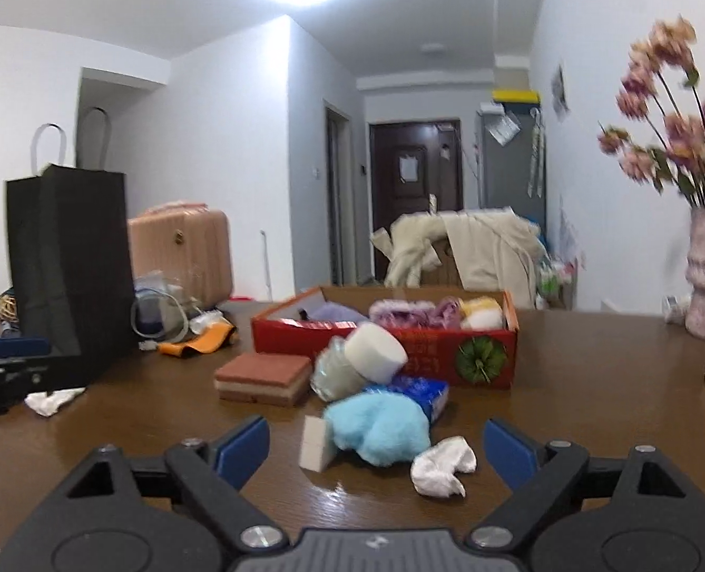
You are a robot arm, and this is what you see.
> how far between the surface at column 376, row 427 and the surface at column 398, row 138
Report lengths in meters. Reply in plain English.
Looks like 4.99 meters.
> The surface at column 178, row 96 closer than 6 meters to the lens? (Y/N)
Y
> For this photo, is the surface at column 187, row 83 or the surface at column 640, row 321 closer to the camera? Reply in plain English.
It's the surface at column 640, row 321.
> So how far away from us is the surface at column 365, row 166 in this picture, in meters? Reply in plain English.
4.91 meters.
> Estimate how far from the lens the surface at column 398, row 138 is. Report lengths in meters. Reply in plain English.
4.81 meters.
